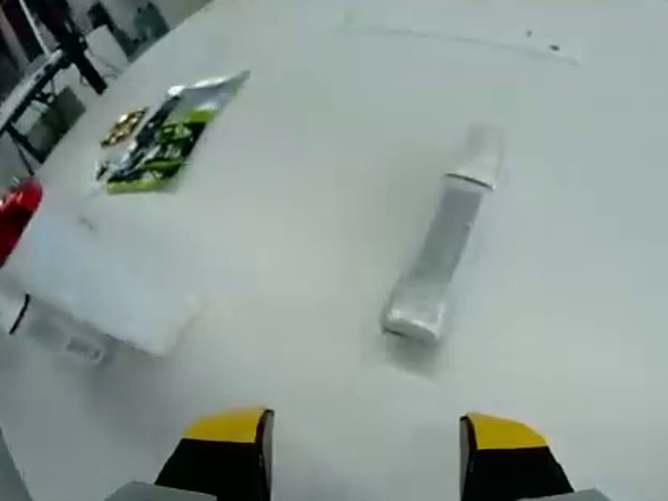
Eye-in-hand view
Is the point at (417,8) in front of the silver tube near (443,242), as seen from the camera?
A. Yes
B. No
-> B
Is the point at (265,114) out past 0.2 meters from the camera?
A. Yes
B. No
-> A
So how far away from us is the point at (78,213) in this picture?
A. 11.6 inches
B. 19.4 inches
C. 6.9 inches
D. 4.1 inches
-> A
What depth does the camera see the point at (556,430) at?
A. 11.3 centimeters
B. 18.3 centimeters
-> A
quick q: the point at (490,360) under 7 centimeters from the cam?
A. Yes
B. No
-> B
